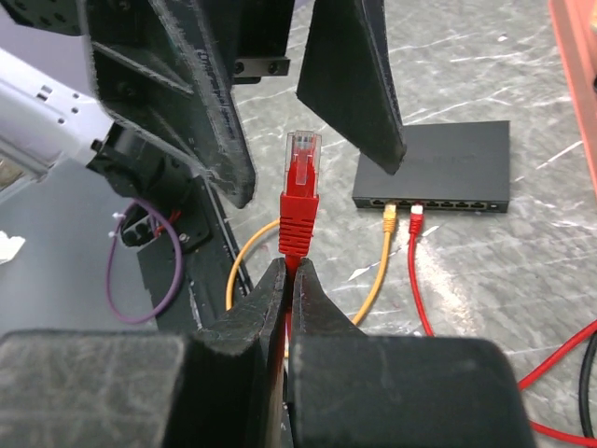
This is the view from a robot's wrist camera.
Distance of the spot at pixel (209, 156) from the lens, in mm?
Approximately 120 mm.
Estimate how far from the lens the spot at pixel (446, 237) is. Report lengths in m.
0.381 m.
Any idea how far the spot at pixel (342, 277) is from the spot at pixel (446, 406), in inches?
Somewhere around 14.7 in.
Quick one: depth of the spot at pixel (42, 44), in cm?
About 59.8 cm from the camera.
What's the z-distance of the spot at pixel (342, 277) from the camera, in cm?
I'd estimate 40.0 cm.
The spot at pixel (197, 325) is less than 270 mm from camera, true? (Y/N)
N
